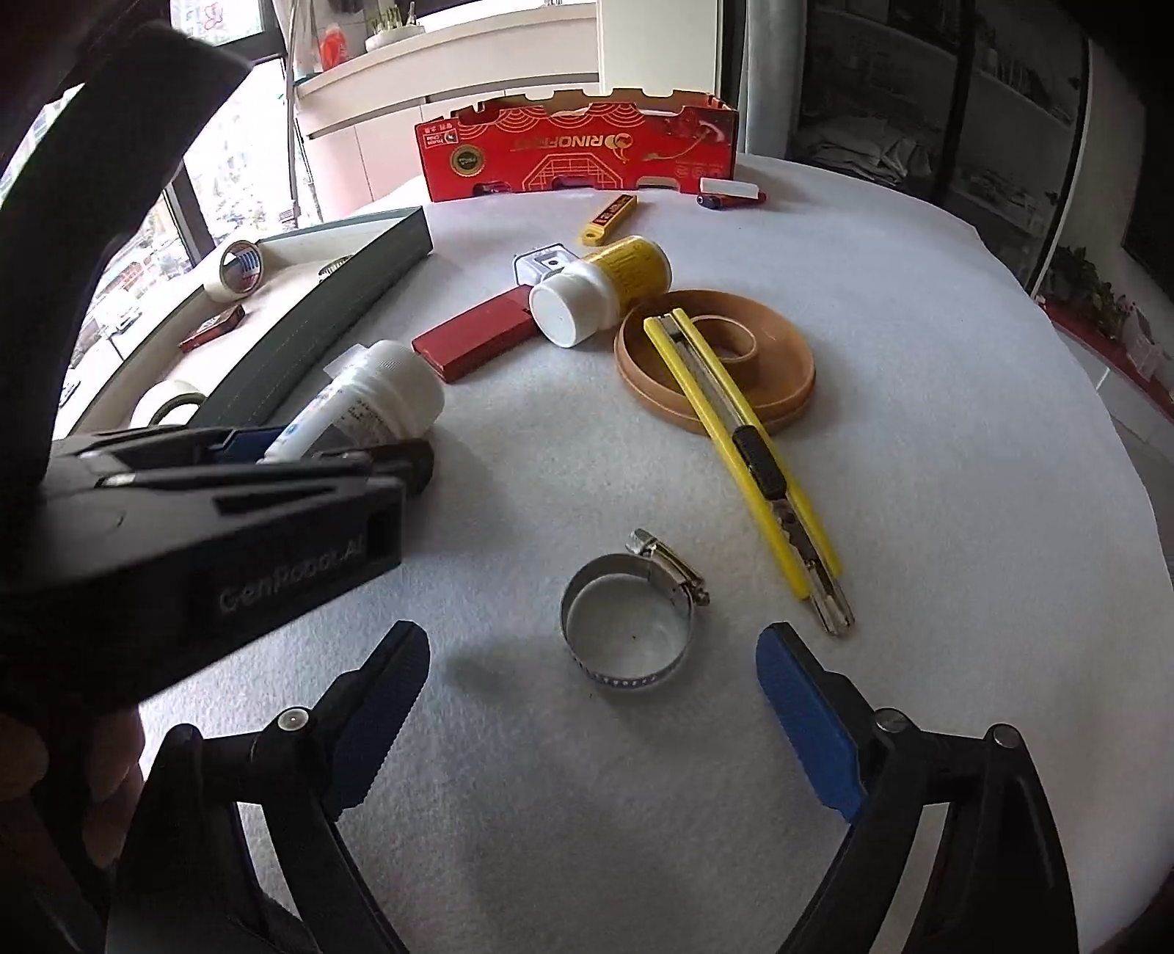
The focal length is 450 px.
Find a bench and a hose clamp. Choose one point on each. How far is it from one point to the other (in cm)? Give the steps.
Bench: at (916, 439), depth ~ 15.7 cm
Hose clamp: at (628, 630), depth ~ 12.0 cm
Gap in the image plane ~ 14.4 cm
Depth gap = 15.7 - 12.0 = 3.7 cm
Distance = sqrt(gap in the image plane**2 + depth gap**2) = sqrt(14.4**2 + 3.7**2) = 14.9 cm
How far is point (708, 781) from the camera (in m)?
0.095
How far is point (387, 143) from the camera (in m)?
0.984
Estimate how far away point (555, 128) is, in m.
0.288
